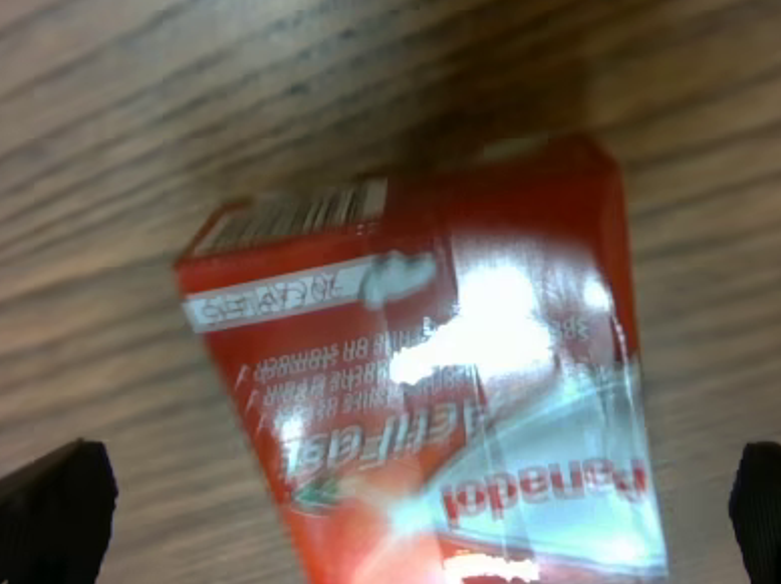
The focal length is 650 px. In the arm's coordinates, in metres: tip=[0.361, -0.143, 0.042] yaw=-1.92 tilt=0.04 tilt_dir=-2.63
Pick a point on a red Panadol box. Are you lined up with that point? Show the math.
Red Panadol box: at (408, 306)
Spot straight below the gripper: (410, 412)
Gap right in the image ~ -0.001 m
Gap up in the image ~ 0.019 m
Image right, in the arm's axes = (cos(yaw), sin(yaw)) = (cos(-1.92), sin(-1.92)) = (-0.342, -0.940)
Image up, in the arm's axes = (-sin(yaw), cos(yaw)) = (0.940, -0.342)
Move = gap right * image right + gap up * image up = -0.001 * (-0.342, -0.940) + 0.019 * (0.940, -0.342) = (0.018, -0.006) m
Target = tip + move = (0.361, -0.143) + (0.018, -0.006) = (0.379, -0.149) m
Length of the move = sqrt(0.018**2 + (-0.006)**2) = 0.019 m
Lined up (within 0.02 m)? 0.019 < 0.02, so yes
